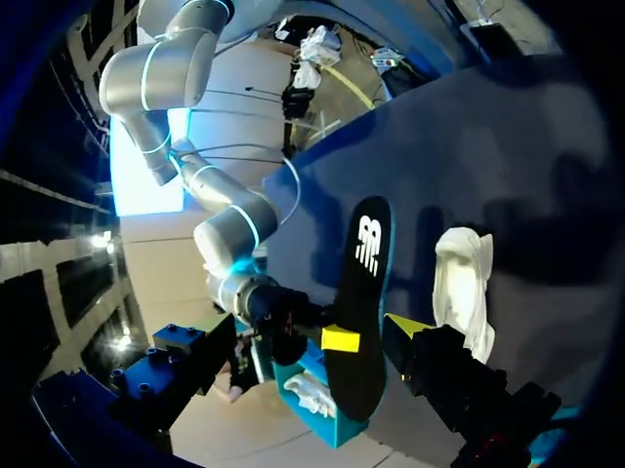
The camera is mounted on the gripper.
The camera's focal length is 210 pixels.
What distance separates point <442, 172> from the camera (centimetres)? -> About 31 centimetres.
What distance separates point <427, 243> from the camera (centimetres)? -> About 35 centimetres.
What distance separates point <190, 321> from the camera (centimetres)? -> About 201 centimetres.
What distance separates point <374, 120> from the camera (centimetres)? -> About 42 centimetres.
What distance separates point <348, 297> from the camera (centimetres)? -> About 21 centimetres.
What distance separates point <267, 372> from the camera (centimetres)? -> About 133 centimetres.
